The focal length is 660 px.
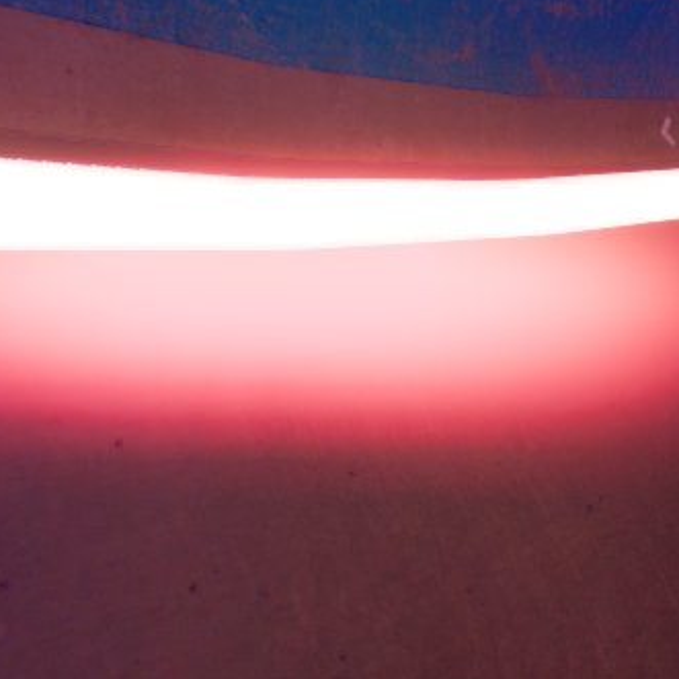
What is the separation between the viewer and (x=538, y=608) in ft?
18.9

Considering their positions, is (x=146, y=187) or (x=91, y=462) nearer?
(x=91, y=462)

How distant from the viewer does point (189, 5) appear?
4.94m

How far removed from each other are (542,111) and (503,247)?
204cm

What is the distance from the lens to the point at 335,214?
6688 millimetres

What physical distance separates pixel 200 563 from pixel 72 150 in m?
2.99

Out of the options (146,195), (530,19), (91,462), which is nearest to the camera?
(91,462)

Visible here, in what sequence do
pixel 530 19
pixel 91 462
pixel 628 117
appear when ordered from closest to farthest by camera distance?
pixel 91 462 < pixel 530 19 < pixel 628 117

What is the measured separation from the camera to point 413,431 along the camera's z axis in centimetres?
575

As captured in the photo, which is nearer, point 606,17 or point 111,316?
point 111,316

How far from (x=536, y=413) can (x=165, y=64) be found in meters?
4.67

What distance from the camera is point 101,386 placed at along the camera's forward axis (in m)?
4.14

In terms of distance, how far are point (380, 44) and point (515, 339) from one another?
329 cm

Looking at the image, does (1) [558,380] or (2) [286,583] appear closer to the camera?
(2) [286,583]

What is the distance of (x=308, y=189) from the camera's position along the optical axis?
21.3ft

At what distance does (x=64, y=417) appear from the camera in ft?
12.8

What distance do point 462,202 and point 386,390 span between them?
3.20 m

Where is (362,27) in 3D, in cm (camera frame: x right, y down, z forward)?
(22, -310, 621)

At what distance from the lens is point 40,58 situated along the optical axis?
13.6ft

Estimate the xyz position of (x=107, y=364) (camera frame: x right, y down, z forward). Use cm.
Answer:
(-153, 15, 423)

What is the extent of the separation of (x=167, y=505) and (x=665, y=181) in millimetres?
9277

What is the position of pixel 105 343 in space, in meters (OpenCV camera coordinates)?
(-1.57, 0.02, 4.26)

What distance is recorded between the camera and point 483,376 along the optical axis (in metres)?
6.50
